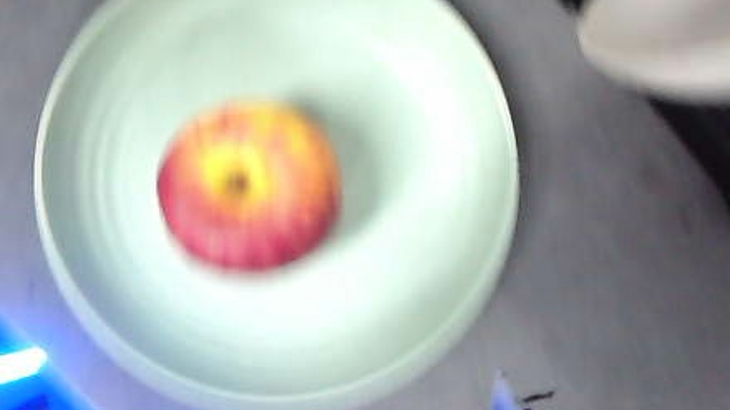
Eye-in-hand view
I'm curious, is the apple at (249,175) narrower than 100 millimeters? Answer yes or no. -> yes
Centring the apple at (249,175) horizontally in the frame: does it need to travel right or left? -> right
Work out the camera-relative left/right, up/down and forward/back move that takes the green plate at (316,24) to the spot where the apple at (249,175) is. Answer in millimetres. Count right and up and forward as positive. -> [-26, -71, -52]
